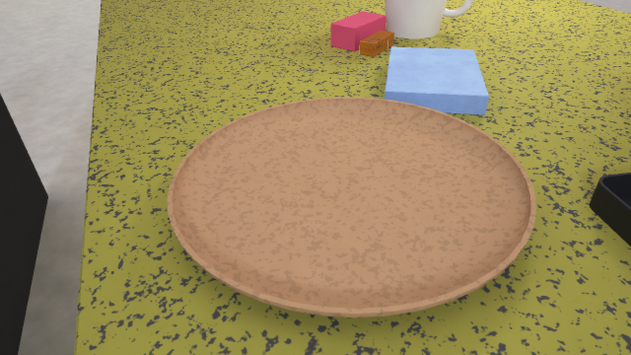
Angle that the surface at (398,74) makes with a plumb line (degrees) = 90
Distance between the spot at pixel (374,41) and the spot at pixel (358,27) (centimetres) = 3.1
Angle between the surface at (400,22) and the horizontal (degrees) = 83
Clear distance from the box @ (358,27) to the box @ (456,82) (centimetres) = 6.0
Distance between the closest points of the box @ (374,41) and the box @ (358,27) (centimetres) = 0.7
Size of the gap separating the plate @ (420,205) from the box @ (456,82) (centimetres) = 1.4
